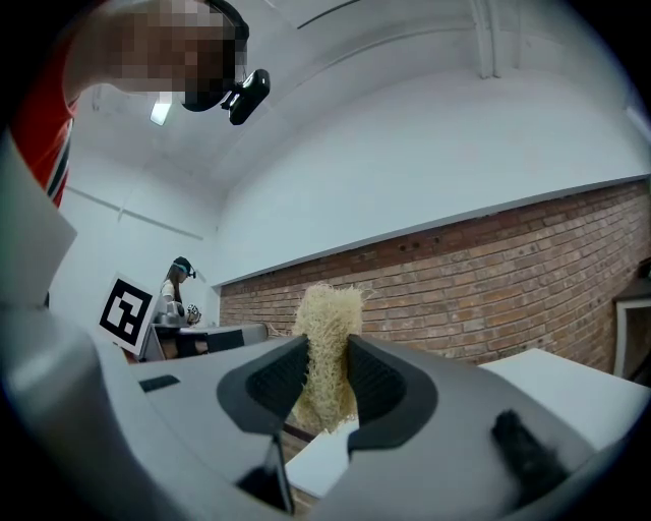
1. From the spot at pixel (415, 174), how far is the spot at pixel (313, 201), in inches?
28.0 inches
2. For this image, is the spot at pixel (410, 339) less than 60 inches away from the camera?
yes
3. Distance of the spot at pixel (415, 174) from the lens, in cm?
73.9 centimetres
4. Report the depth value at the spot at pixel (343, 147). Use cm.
110.1 centimetres
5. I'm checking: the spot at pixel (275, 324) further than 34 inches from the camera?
yes
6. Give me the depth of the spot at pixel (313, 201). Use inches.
43.6 inches
